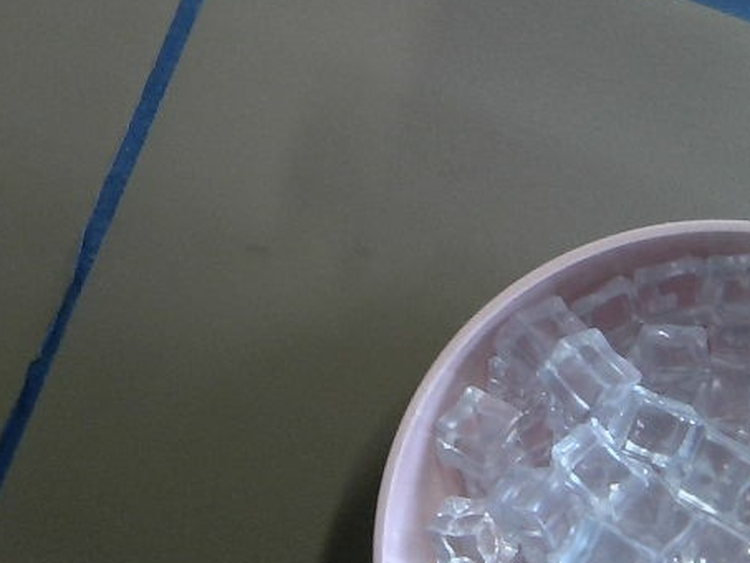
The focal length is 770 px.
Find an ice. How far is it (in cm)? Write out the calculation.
Pixel: (469, 540)
Edge pixels: (436, 560), (493, 520)
Span in the image = √((493 - 436)² + (560 - 520)²) = 70 px
Physical span ≈ 2.5 cm
Depth = focal length · physical span / span in the image = 770 · 2.5 / 70 = 27.5 cm
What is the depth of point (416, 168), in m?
0.328
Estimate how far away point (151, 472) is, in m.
0.334
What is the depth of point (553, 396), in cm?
26.6
